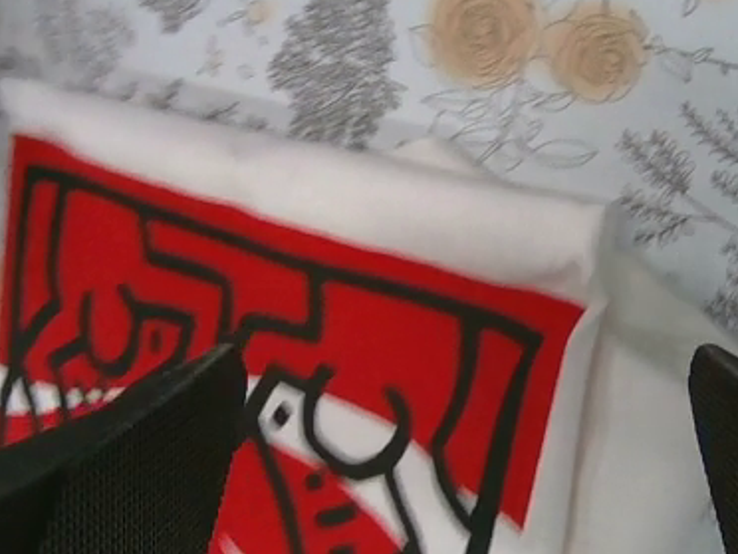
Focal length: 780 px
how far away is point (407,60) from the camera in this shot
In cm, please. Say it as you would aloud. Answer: twenty-seven centimetres
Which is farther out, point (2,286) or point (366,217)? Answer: point (2,286)
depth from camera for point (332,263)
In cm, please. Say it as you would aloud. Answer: twenty-five centimetres
